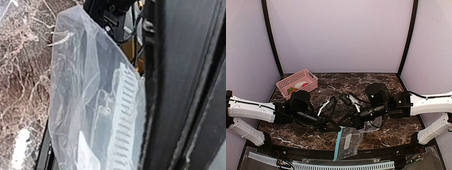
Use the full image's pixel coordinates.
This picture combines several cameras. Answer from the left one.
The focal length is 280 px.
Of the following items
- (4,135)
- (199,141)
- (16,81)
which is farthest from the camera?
(16,81)

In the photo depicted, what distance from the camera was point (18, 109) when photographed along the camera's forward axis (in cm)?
29.9

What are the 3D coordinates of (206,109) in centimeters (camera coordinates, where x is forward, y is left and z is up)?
(6.0, -2.0, -0.5)

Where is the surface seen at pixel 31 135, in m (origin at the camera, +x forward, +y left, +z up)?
(0.297, 0.089, -0.055)

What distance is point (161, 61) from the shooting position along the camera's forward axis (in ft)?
0.201

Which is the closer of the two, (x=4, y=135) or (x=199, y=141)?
(x=199, y=141)

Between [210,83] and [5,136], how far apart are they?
25.9 cm

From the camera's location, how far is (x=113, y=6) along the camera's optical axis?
47.1 cm

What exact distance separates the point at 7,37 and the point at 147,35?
265 mm

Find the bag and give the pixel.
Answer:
(89, 122)

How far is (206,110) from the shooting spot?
2.36 inches

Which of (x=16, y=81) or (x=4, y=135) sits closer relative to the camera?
(x=4, y=135)

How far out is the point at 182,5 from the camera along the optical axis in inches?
2.32

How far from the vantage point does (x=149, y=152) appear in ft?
0.210

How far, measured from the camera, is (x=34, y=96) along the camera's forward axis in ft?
1.049

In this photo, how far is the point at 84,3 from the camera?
0.455 meters

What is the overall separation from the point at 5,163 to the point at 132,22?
0.343 m
